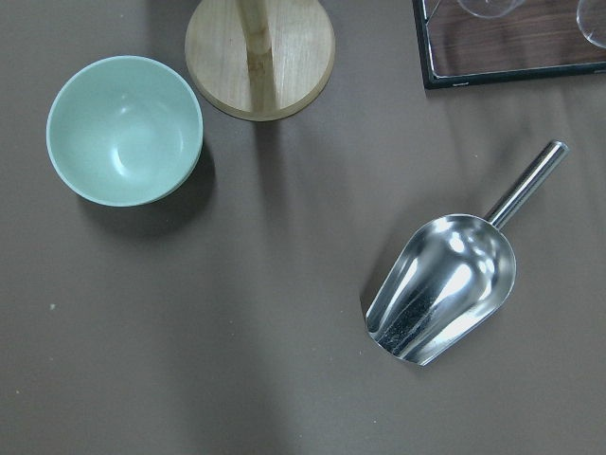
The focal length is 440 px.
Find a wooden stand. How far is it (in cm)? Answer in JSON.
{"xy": [260, 52], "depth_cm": 42.5}
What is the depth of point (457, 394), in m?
0.412
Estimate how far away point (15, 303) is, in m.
0.416
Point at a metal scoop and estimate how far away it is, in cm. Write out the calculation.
Pixel: (446, 289)
Edge pixels: (447, 215), (510, 291)
Apparent size = √((510 - 447)² + (291 - 215)²) = 99 px
Actual size ≈ 8.6 cm
Depth = focal length × actual size / apparent size = 440 × 8.6 / 99 = 38.2 cm
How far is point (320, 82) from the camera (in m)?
0.434
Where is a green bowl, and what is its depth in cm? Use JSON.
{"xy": [125, 129], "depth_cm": 42.3}
